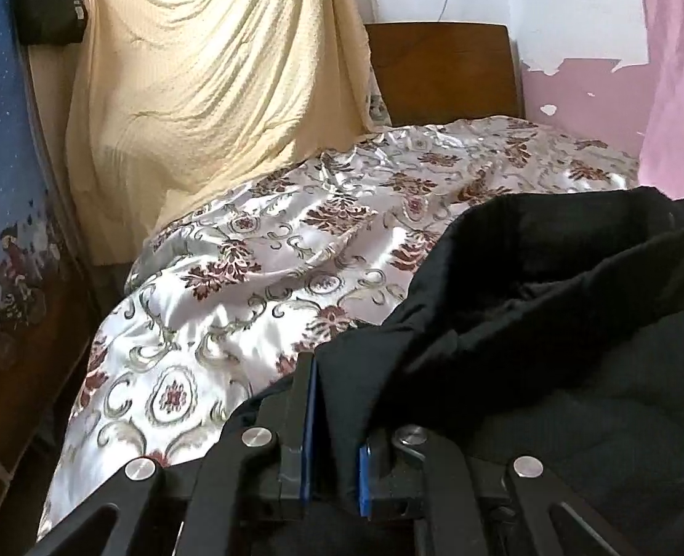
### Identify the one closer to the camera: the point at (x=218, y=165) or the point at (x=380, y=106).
Comparing the point at (x=218, y=165) with the point at (x=380, y=106), the nearer to the camera is the point at (x=218, y=165).

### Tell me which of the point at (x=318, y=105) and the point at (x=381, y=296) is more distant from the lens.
Ranking the point at (x=318, y=105) and the point at (x=381, y=296) by depth, the farther comes out as the point at (x=318, y=105).

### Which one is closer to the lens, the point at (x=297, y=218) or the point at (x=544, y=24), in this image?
Comparing how far the point at (x=297, y=218) and the point at (x=544, y=24) are from the camera, the nearer is the point at (x=297, y=218).

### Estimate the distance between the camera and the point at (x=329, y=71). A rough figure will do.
From the lens, the point at (x=329, y=71) is about 1.3 m away.

